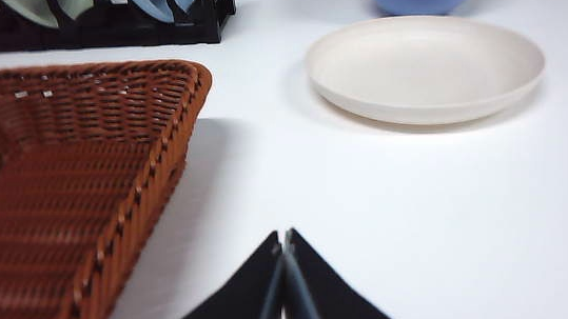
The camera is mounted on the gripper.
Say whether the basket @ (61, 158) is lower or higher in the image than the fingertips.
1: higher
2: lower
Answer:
1
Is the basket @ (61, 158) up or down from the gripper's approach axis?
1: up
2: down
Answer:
2
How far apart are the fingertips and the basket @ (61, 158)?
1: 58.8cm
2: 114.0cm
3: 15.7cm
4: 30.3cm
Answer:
4
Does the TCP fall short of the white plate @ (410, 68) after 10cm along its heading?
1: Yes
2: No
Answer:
1
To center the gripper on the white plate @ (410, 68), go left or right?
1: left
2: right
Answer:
2
